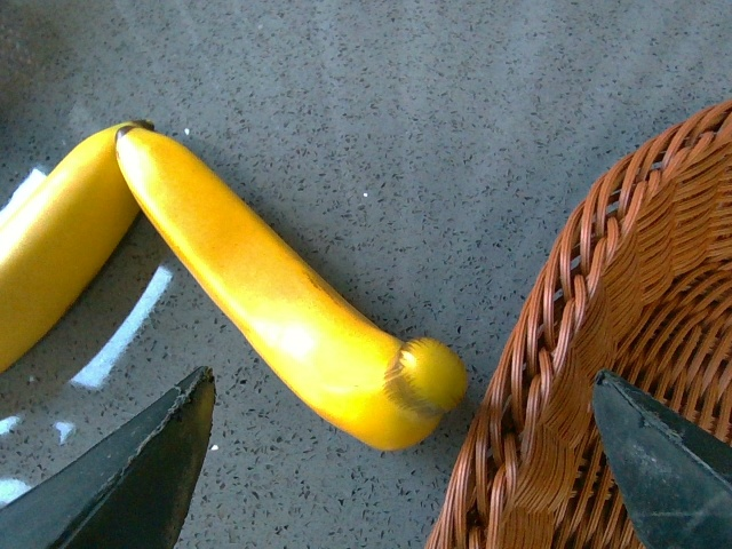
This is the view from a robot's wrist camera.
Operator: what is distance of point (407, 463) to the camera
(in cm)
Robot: 17.8 centimetres.
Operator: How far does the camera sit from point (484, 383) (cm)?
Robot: 18.8 centimetres.
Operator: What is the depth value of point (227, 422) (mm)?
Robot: 189 millimetres.
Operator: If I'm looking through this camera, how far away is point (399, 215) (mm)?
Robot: 220 millimetres.
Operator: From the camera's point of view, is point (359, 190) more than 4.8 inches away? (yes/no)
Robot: Yes.
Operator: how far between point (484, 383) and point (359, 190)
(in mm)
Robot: 109 millimetres.
